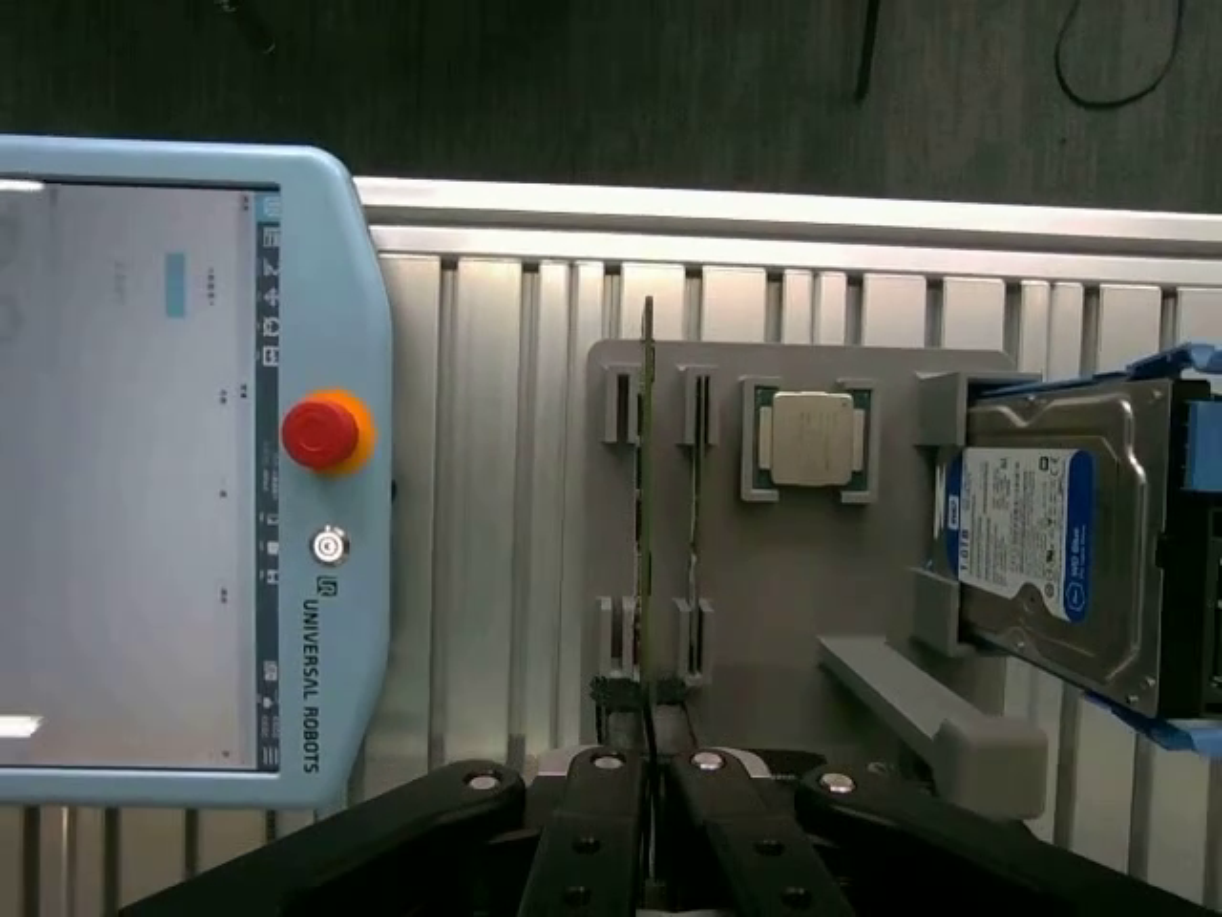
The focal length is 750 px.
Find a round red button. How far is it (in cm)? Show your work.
Location: (319, 434)
Edge pixels: (281, 435), (358, 435)
Size in the image = 358 - 281 = 77 px
Real size: about 3.0 cm
Distance = focal length * real size / size in the image = 750 * 3.0 / 77 = 29.2 cm
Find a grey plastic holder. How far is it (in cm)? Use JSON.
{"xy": [986, 759], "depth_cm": 22.9}
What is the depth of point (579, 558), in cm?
36.9
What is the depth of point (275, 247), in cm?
32.6
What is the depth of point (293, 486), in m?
0.329
